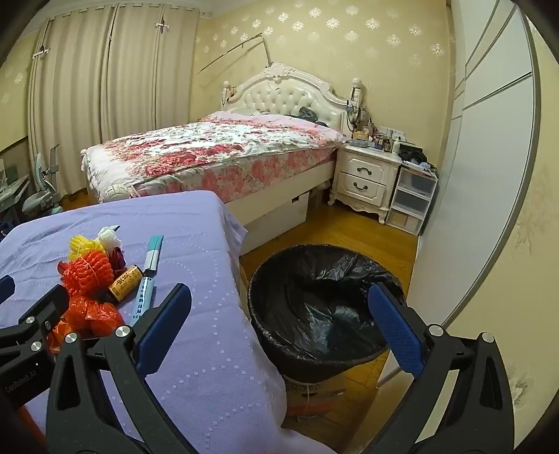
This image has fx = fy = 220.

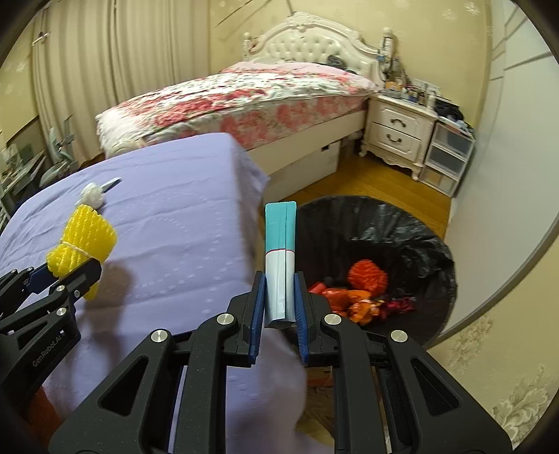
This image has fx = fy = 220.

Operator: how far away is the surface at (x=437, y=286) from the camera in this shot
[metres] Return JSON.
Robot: {"result_m": 0.24}
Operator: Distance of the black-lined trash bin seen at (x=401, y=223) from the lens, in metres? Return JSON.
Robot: {"result_m": 0.32}
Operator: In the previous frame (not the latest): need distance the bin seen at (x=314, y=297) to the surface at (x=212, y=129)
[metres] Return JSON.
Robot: {"result_m": 1.65}
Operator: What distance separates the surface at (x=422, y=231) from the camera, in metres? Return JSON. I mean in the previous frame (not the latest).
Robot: {"result_m": 1.53}
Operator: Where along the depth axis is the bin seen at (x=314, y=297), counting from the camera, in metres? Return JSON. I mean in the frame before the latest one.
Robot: {"result_m": 0.43}
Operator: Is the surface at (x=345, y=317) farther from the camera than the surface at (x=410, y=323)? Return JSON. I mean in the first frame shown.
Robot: {"result": true}
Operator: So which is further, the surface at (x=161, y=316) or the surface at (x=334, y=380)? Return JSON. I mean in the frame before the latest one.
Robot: {"result": "surface at (x=334, y=380)"}
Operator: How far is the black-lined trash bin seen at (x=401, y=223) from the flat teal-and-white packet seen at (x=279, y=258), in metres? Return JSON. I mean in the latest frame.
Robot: {"result_m": 0.28}
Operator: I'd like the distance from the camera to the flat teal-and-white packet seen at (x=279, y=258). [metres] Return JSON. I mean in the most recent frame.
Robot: {"result_m": 0.13}
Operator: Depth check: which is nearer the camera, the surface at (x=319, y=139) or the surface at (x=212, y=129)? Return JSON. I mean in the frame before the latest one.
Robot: {"result": "surface at (x=319, y=139)"}
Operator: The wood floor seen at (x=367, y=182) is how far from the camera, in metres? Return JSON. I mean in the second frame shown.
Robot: {"result_m": 1.38}
